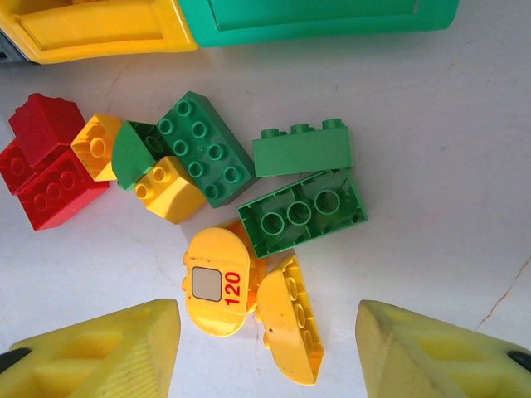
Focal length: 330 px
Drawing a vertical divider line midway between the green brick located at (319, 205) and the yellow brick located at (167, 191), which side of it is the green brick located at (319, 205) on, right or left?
Right.
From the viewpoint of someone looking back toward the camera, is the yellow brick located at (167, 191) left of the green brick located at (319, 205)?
No.
